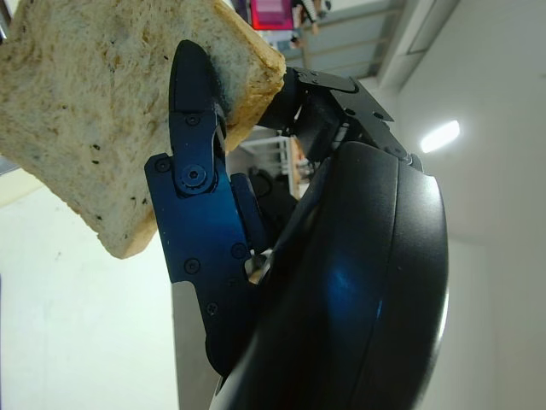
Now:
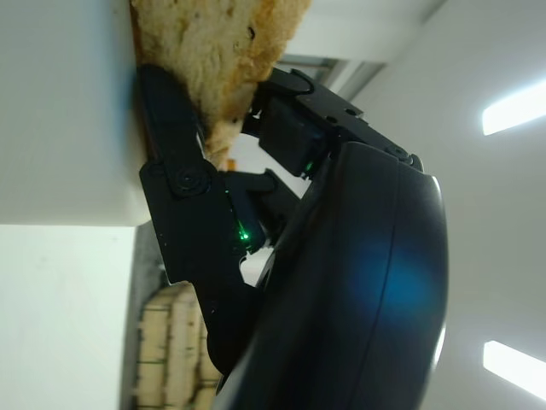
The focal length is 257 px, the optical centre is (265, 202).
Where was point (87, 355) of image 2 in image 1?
[120, 329]
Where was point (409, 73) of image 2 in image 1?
out of view
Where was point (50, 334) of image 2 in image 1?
[71, 312]
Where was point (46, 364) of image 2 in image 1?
[70, 335]
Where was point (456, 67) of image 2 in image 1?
out of view
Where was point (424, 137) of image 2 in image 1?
[537, 66]
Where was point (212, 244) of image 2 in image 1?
moved
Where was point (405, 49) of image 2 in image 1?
out of view
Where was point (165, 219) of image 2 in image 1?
on the gripper
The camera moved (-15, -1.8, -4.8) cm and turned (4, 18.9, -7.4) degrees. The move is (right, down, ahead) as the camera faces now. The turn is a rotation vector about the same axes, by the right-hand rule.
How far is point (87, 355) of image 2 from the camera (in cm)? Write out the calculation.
In image 1: (120, 329)
Lens distortion: small
With the camera's turn undone = (120, 329) rotated by (-4, -18.9, 7.4) degrees = (-61, 366)
Disparity in x = -61 - 87 = -148 px
Pixels from centre = -61 - 265 = -326 px
Depth = (focal length · move right - pixels from centre · move ahead) / disparity = (257 · (-15) - (-326) · (-4.8)) / (-148) = (-3855 - 1564.8) / (-148) = -5419.8 / (-148) = 36.6 cm
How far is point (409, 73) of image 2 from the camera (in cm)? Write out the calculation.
In image 1: out of view, so can't triangulate
Depth by eye ≈ 333.8 cm
